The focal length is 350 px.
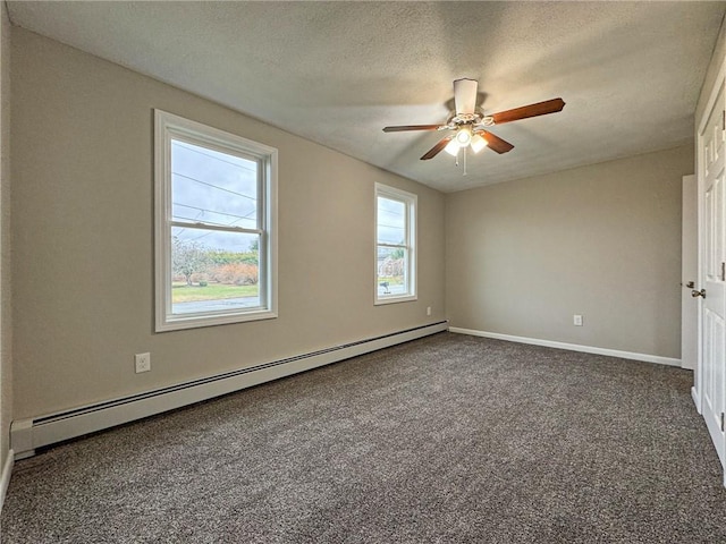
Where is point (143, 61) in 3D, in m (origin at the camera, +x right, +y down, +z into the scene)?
(-1.42, -1.36, 2.30)

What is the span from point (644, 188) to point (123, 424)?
5389mm

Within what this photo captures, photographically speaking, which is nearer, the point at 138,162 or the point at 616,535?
the point at 616,535

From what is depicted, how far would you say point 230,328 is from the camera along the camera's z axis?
2.99m

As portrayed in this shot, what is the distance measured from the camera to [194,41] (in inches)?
82.0

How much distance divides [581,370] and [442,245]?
2.75m

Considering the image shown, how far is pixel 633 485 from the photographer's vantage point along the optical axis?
5.57 feet

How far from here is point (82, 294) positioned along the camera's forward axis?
7.25ft

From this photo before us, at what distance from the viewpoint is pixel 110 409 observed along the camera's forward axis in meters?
2.28

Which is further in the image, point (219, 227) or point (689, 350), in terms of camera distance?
point (689, 350)

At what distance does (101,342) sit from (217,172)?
154cm

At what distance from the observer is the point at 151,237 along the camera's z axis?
251 centimetres

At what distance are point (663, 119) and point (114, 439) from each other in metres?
4.85

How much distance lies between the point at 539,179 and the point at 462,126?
8.95 ft

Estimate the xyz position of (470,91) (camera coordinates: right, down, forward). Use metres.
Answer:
(0.73, -1.23, 2.40)

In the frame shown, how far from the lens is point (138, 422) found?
240cm

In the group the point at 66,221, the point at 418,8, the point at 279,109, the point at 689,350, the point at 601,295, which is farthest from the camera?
the point at 601,295

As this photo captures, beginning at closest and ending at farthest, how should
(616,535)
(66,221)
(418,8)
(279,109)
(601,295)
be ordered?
(616,535) < (418,8) < (66,221) < (279,109) < (601,295)

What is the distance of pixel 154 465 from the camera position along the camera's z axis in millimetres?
1894

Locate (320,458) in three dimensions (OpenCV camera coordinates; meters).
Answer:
(-0.23, 1.03, 1.96)

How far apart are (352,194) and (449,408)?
2.57 m

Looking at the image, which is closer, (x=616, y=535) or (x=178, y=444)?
(x=616, y=535)

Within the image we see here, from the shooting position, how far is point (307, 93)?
2668mm
